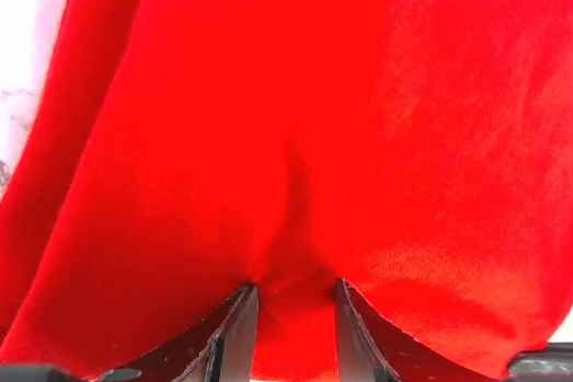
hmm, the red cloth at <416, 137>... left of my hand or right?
right

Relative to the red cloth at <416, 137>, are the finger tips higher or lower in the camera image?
lower

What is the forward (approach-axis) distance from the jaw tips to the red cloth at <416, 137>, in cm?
3.5 cm

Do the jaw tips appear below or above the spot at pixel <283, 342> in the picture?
above

